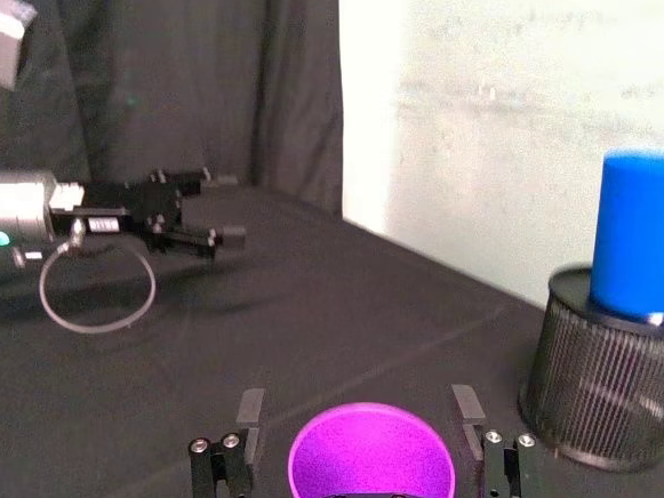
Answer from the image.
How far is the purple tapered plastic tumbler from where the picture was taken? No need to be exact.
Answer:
169 mm.
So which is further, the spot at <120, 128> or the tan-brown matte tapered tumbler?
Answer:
The camera can't see the tan-brown matte tapered tumbler from here.
